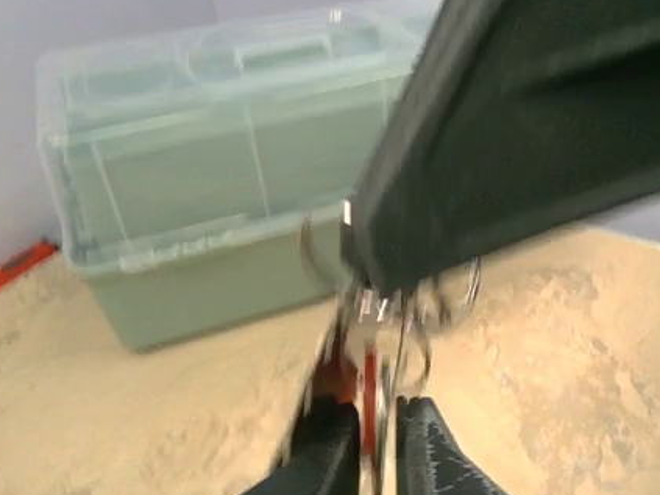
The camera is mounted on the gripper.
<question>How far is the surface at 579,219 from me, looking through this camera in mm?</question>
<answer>Approximately 102 millimeters.</answer>
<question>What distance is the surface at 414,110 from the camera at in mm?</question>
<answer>Approximately 101 millimeters.</answer>
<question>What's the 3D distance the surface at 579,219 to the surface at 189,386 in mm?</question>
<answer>Approximately 515 millimeters.</answer>
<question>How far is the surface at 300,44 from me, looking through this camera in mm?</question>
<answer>Approximately 609 millimeters.</answer>
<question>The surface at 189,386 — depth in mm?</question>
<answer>Approximately 578 millimeters.</answer>
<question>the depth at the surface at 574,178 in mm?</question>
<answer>Approximately 102 millimeters.</answer>
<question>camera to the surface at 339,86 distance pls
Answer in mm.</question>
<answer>Approximately 540 millimeters.</answer>
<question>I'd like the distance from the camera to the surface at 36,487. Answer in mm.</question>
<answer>Approximately 510 millimeters.</answer>
